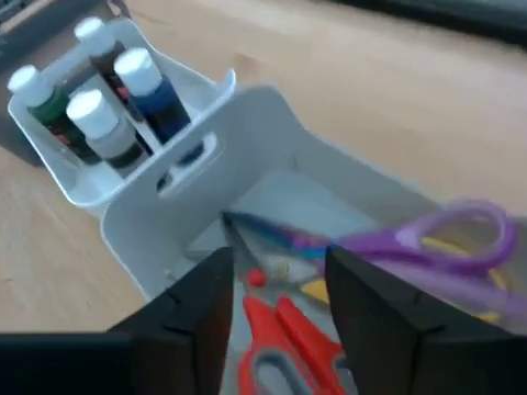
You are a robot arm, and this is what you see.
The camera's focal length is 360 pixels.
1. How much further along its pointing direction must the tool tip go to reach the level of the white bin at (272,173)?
about 173 mm
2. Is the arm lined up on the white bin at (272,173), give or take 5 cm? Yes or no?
yes
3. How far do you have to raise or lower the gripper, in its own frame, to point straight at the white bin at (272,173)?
24 mm down
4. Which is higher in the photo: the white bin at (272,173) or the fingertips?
the white bin at (272,173)
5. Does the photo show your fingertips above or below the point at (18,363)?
above
